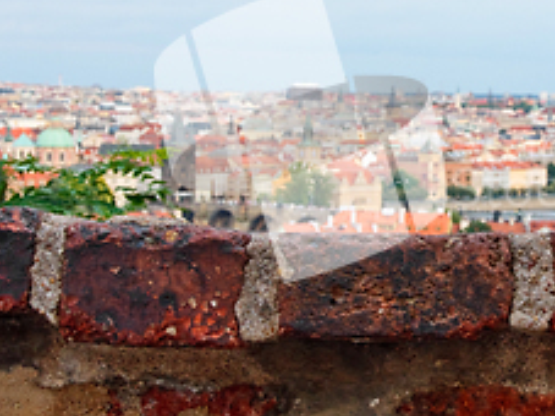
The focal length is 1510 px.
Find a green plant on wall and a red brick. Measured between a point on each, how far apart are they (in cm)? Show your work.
Green plant on wall: at (55, 187), depth ≈ 120.8 cm
Red brick: at (397, 287), depth ≈ 82.1 cm
Offset in the image plane ≈ 29.1 cm
Depth offset = 120.8 − 82.1 = 38.7 cm
Distance = √(offset in the image plane² + depth offset²) = √(29.1² + 38.7²) = 48.4 cm
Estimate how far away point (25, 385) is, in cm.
84.0
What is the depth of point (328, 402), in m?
0.85
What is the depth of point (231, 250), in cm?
81.9
